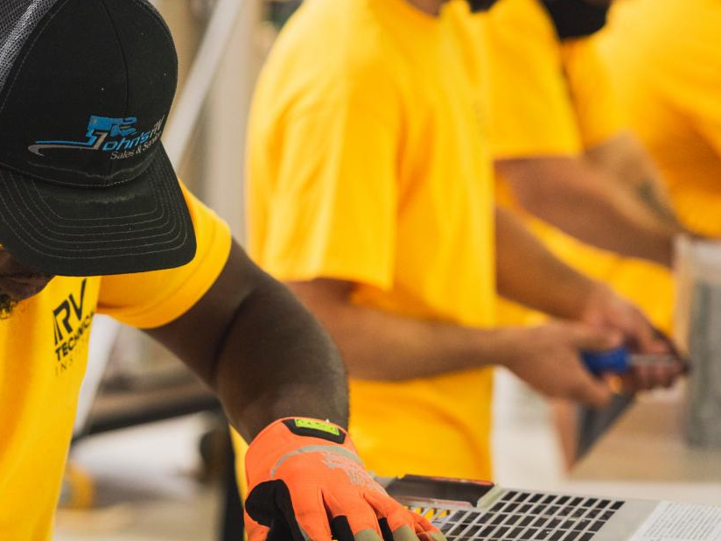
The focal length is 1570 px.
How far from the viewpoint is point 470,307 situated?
6.83ft

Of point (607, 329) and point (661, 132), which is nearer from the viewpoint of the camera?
point (607, 329)

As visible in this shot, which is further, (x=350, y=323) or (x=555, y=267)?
(x=555, y=267)

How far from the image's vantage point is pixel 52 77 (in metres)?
1.11

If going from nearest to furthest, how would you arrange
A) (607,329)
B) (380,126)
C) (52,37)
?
(52,37), (380,126), (607,329)

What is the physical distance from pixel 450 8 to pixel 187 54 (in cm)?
244

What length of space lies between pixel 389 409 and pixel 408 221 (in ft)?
0.84

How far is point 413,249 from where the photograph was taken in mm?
2000

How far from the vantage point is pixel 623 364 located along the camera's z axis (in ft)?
7.23

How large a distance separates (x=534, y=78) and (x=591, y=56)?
0.37 meters

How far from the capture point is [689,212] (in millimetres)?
3333

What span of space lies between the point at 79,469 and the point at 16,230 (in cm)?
344

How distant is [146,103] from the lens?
116 cm

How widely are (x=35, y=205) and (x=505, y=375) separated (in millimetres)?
2768

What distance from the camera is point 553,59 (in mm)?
2610

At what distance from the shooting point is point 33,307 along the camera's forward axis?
1377 millimetres

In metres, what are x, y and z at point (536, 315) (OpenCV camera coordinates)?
(0.33, 0.08, 2.95)

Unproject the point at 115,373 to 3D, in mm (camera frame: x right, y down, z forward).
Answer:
(-700, 293, 4489)

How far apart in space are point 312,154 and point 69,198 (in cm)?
73

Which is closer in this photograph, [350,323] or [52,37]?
[52,37]

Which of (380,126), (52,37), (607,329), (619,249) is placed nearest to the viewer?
(52,37)

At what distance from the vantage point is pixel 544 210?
9.13ft

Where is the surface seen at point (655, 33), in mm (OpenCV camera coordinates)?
(602, -482, 3198)
